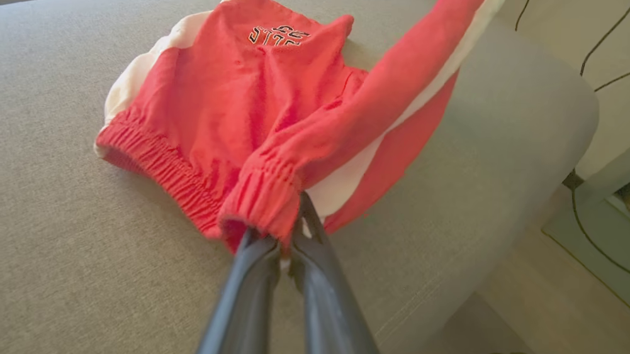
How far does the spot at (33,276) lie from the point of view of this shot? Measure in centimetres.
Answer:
14.2 cm
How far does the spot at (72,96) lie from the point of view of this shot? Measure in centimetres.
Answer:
21.2 cm
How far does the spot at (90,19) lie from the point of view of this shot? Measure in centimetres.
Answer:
28.3 cm
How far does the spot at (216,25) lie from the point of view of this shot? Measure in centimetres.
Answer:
27.1 cm
